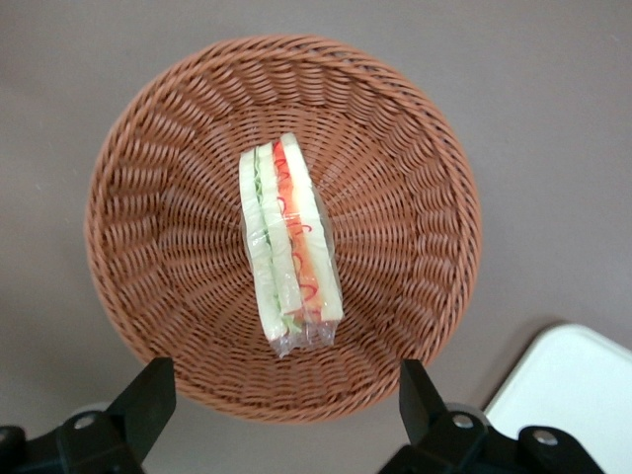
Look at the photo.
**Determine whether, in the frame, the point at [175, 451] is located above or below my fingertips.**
Below

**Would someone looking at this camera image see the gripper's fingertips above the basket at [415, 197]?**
No

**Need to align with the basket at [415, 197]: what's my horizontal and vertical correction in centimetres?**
9.3 centimeters to the right, 6.2 centimeters up

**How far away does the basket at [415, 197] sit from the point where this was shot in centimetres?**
Around 31.7 centimeters

